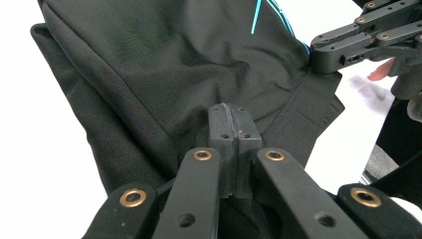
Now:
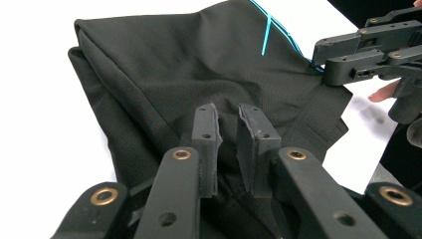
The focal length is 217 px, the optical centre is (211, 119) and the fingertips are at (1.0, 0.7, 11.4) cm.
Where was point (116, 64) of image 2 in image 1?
[90, 45]
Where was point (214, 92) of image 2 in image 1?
[203, 78]
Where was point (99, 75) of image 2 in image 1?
[70, 58]
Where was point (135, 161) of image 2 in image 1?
[119, 156]
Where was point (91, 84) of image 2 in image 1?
[62, 68]
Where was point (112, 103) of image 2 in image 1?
[88, 90]
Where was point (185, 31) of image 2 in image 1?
[170, 5]
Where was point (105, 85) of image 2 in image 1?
[78, 70]
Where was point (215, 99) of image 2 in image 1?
[204, 86]
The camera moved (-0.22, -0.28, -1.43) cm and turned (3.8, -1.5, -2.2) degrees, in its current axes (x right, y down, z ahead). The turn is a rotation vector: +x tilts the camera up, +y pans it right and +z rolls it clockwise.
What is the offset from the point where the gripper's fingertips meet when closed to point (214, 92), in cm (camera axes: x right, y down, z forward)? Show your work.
Same point in image 1: (203, 78)
Lens distortion: small
Without the rotation = (203, 78) rotated by (-3.8, 1.5, 2.2) degrees = (210, 93)
Disparity in x = 210 - 214 = -4 px, too small to triangulate
Depth by eye ≈ 14.8 cm
Right of the camera = (x - centre x) × depth / focal length = (214 - 211) × 14.8 / 217 = 0.2 cm
Down from the camera = (y - centre y) × depth / focal length = (92 - 119) × 14.8 / 217 = -1.8 cm
From the fingertips = (right, down, depth) - fingertips = (0.2, -1.8, 14.8) - (1.0, 0.7, 11.4) = (-0.8, -2.5, 3.4) cm
Would closing now pinch that exact spot? no
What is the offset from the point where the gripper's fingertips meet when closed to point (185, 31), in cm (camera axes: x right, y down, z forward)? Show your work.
Same point in image 1: (170, 5)
Lens distortion: small
Without the rotation = (170, 5) rotated by (-3.8, 1.5, 2.2) degrees = (181, 22)
Disparity in y = 22 - 31 = -9 px, too small to triangulate
Depth by eye ≈ 17.8 cm
Right of the camera = (x - centre x) × depth / focal length = (185 - 211) × 17.8 / 217 = -2.1 cm
Down from the camera = (y - centre y) × depth / focal length = (31 - 119) × 17.8 / 217 = -7.2 cm
From the fingertips = (right, down, depth) - fingertips = (-2.1, -7.2, 17.8) - (1.0, 0.7, 11.4) = (-3.1, -7.9, 6.4) cm
Would closing now pinch that exact spot? no
